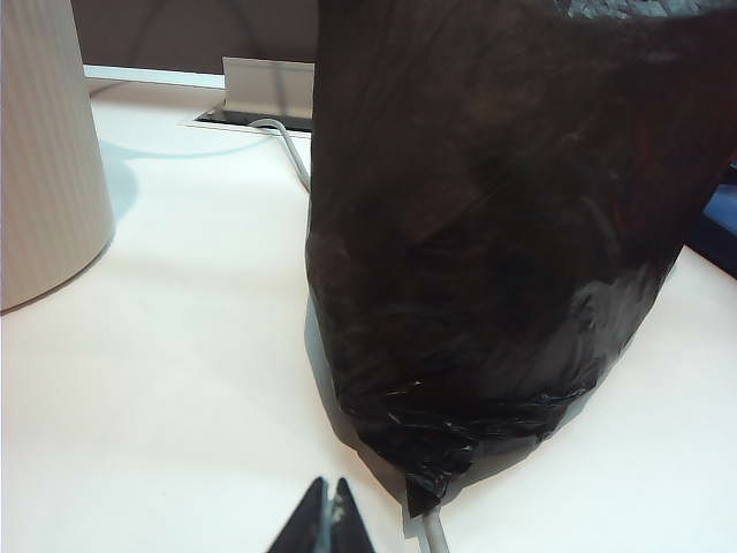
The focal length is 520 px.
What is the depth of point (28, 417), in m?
0.263
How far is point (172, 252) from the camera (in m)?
0.394
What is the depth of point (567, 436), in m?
0.261
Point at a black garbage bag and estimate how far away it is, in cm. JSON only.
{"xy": [521, 156], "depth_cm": 20.9}
